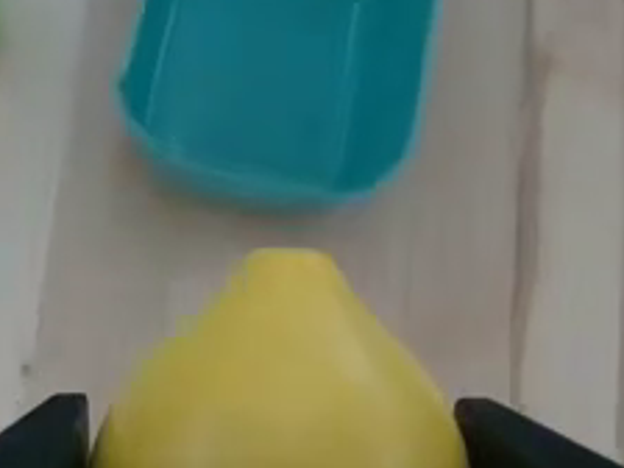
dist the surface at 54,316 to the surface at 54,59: 10.4 centimetres
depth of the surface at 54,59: 35.4 centimetres
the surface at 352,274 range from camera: 36.2 centimetres
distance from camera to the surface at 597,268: 39.0 centimetres
